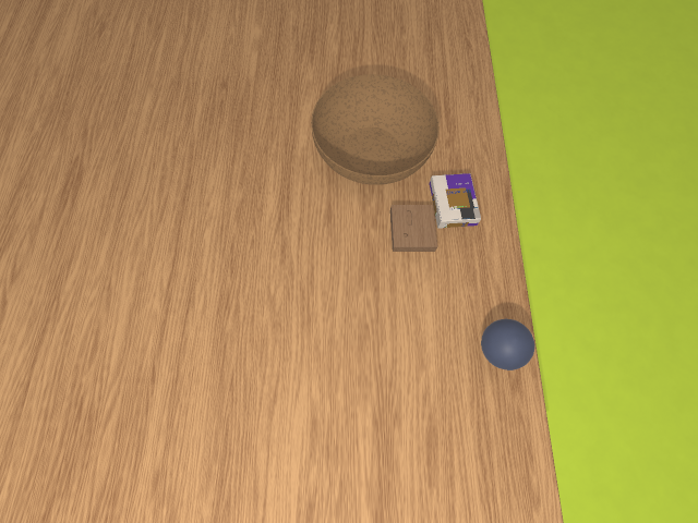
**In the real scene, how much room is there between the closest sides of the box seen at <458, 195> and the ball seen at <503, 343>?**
approx. 15.2 centimetres

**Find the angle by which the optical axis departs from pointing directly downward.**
approx. 23°

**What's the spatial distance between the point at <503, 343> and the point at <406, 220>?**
approx. 21.5 centimetres

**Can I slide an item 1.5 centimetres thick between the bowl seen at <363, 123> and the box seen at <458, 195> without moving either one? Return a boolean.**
true

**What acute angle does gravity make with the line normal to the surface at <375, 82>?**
approx. 82°

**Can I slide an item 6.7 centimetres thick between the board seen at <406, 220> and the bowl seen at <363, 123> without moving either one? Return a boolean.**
false

